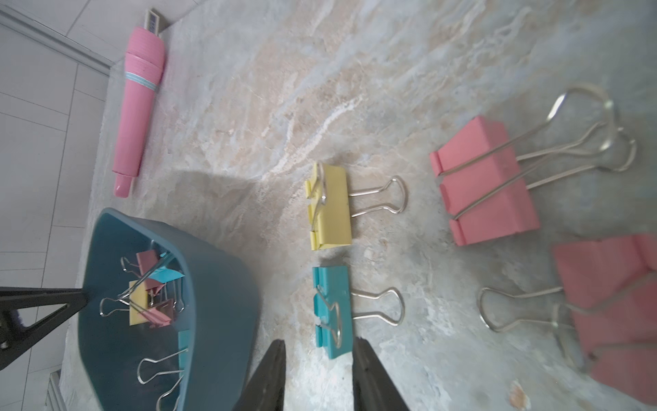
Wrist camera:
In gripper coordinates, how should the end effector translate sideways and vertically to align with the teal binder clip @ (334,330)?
Move 9 millimeters to the right and 33 millimeters down.

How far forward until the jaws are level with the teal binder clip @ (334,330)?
36 millimeters in the pointing direction.

